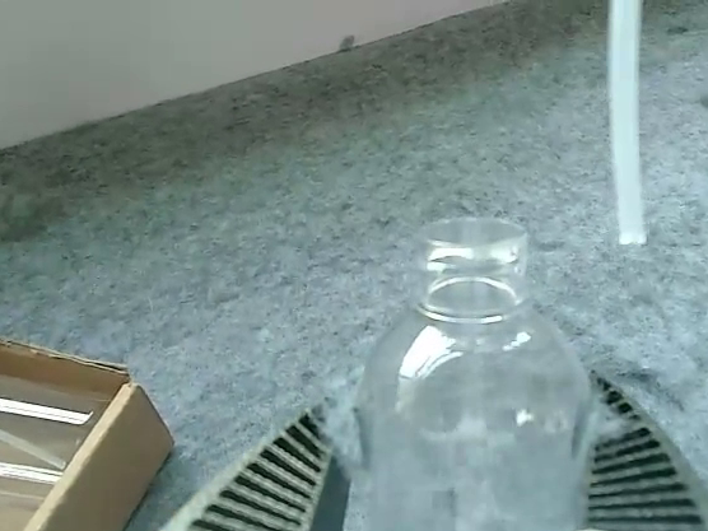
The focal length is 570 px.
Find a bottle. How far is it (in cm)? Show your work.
Position in the image: (469, 508)
Endpoints: (359, 414), (591, 414)
Size in the image = 591 - 359 = 232 px
Actual size ≈ 4.5 cm
Distance from the camera = focal length · actual size / size in the image = 570 · 4.5 / 232 = 11.1 cm
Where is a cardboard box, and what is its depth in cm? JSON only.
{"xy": [79, 439], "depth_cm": 19.3}
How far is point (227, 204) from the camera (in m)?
0.327
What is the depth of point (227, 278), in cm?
28.5
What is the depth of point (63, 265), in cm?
30.1
